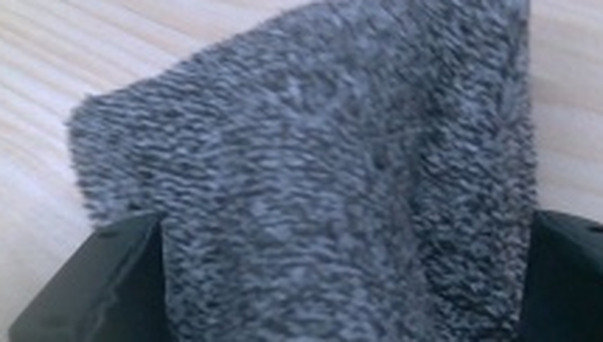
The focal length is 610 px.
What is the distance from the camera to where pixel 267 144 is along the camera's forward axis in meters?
0.090

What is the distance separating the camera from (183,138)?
0.104 metres

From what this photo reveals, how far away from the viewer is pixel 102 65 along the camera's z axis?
0.587 feet

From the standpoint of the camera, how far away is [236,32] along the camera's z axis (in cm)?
17.9

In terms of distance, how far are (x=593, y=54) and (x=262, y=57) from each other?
0.100 metres

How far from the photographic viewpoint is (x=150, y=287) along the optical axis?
0.087m

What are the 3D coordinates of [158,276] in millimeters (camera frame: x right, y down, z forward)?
(-22, 16, 91)

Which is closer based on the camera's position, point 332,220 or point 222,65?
point 332,220

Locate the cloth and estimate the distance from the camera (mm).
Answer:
(329,147), 89 mm

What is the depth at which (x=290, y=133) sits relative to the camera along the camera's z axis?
9.0 centimetres

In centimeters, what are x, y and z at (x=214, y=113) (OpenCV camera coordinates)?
(-1.4, -0.9, 10.1)

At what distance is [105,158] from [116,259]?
0.035 metres

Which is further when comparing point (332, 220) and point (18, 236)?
point (18, 236)

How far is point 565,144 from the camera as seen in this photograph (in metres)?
0.147

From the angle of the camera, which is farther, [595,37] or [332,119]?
[595,37]

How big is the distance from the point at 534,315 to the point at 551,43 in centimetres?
9.5

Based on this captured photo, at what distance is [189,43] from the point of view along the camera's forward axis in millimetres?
179
